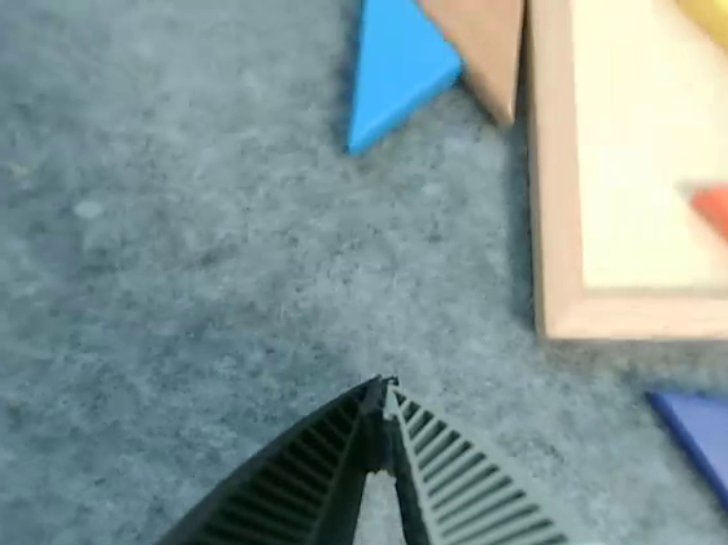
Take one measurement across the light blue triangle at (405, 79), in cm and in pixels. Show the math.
True size ≈ 2.3 cm
Edge pixels: (358, 74), (452, 84)
Apparent size = sqrt((452 - 358)^2 + (84 - 74)^2) = 95 px
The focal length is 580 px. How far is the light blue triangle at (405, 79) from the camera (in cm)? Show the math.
Depth = focal length * true size / apparent size = 580 * 2.3 / 95 = 14.0 cm
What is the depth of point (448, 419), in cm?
10.6
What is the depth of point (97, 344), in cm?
14.0
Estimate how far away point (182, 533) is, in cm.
8.3
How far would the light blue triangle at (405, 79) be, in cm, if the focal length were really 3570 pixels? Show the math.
Depth = focal length * true size / apparent size = 3570 * 2.3 / 95 = 86.4 cm
